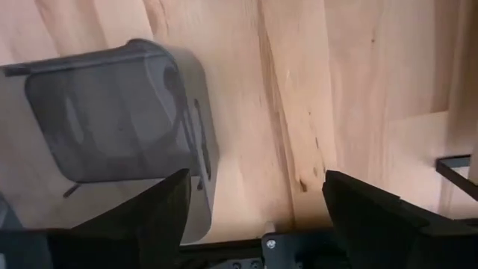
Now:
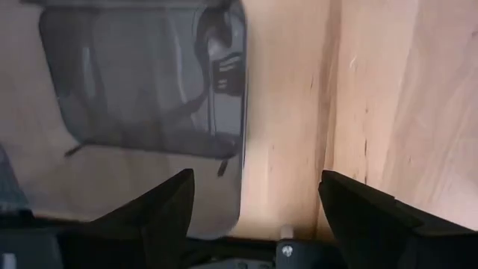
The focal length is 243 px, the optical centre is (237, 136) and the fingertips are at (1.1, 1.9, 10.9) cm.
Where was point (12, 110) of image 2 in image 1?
[11, 165]
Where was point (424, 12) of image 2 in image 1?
[332, 31]
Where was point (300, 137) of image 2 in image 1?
[261, 144]
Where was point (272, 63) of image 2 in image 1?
[225, 88]
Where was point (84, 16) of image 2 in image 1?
[62, 74]
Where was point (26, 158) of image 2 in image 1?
[28, 205]
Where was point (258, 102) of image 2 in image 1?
[219, 122]
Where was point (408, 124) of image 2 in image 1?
[345, 117]
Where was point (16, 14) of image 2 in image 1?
[4, 85]
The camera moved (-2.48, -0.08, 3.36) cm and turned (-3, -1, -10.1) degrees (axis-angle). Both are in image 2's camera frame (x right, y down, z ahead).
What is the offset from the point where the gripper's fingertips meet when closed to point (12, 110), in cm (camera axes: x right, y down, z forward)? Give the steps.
Match in image 1: (11, 165)
Lens distortion: small
Corrected for the turn = (11, 165) rotated by (3, 1, 10.1) degrees = (18, 113)
Shift in x = 18 − 12 = 6 px, too small to triangulate
Depth by eye ≈ 21.0 cm
Right of the camera ≈ -19.7 cm
Down from the camera ≈ -2.3 cm
Offset = (right, down, depth) − fingertips = (-19.7, -2.3, 21.0) − (1.1, 1.9, 10.9) = (-20.8, -4.2, 10.1) cm
Between the fingers? no
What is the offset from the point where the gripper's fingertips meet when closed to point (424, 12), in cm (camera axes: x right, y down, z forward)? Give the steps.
Match in image 1: (332, 31)
Lens distortion: small
Corrected for the turn = (332, 31) rotated by (3, 1, 10.1) degrees = (358, 34)
Shift in x = 358 − 424 = -66 px
Pixels from centre = 358 − 237 = 121 px
Depth = (focal length × move right − pixels from centre × move ahead) ÷ shift = (243 × (-2.48) − 121 × 3.36) ÷ (-66) = (-602.64 − 406.56) ÷ (-66) = -1009.2 ÷ (-66) = 15.3 cm
Right of the camera ≈ 11.9 cm
Down from the camera ≈ -7.9 cm
Offset = (right, down, depth) − fingertips = (11.9, -7.9, 15.3) − (1.1, 1.9, 10.9) = (10.8, -9.8, 4.4) cm
Between the fingers? no
